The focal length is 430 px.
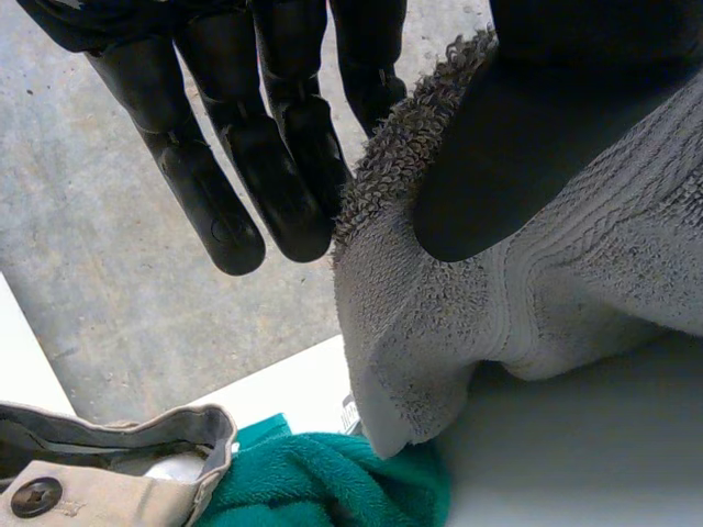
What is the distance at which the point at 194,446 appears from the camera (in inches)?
11.34

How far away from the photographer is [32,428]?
287 millimetres

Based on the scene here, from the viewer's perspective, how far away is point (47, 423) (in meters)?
0.285

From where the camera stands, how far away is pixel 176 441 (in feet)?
0.957

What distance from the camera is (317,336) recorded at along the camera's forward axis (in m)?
0.742

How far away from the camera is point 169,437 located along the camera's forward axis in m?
0.290

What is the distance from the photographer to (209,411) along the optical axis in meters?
0.274

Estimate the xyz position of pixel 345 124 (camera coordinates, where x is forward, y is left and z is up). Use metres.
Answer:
(0.686, 0.011, 0.227)

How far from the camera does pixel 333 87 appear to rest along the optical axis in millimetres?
671

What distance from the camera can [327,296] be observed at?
0.739 metres
